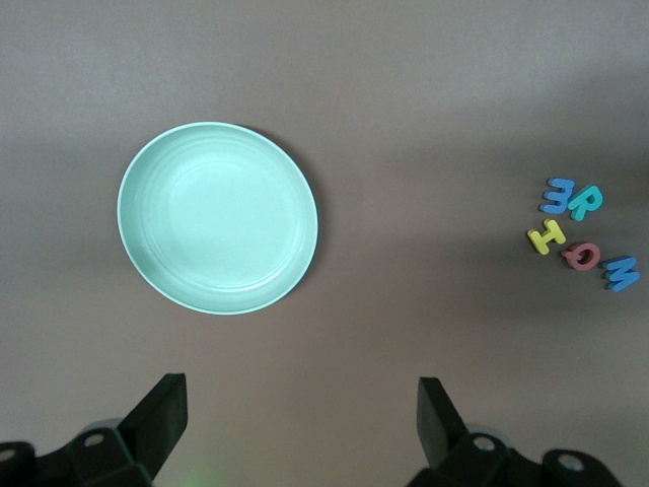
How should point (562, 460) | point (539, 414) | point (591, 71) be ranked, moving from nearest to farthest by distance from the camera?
point (562, 460) → point (591, 71) → point (539, 414)

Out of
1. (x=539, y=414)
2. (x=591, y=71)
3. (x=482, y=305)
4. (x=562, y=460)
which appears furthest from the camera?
(x=539, y=414)

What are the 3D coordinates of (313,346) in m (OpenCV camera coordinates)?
(-0.017, 0.117, 0.469)

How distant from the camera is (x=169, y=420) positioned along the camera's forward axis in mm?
135

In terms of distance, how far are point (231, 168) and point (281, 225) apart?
7.6 centimetres

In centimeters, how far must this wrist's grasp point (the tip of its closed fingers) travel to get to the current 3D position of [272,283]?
26.8

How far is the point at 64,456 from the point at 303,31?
14.34 inches

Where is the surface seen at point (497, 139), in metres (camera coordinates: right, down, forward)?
(0.171, -0.109, 0.394)

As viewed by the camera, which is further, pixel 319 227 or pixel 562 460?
pixel 319 227

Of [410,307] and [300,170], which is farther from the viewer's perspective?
[410,307]

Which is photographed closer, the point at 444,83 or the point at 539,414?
the point at 444,83

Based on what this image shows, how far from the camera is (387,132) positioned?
0.390 m

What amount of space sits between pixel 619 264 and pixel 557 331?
10.1 centimetres

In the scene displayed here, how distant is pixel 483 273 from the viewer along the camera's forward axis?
442 millimetres

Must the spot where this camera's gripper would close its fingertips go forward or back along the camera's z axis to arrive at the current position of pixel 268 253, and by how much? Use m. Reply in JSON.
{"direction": "forward", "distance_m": 0.260}

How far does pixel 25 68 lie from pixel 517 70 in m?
0.466

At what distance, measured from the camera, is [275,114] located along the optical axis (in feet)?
1.257

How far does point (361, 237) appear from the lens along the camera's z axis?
1.397 feet

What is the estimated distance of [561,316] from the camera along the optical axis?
462 mm

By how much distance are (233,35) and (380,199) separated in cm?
21.0

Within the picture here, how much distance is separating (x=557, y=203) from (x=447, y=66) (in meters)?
0.185

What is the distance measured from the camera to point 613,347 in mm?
477

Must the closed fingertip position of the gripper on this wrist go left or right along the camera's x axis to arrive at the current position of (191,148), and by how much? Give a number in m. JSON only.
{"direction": "left", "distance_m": 0.124}

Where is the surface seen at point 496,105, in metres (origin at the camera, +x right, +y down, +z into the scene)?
(0.165, -0.140, 0.383)

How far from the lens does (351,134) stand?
390 mm

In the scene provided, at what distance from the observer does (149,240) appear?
0.415 metres

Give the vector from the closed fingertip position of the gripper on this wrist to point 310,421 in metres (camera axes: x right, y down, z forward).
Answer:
(-0.011, 0.161, 0.340)
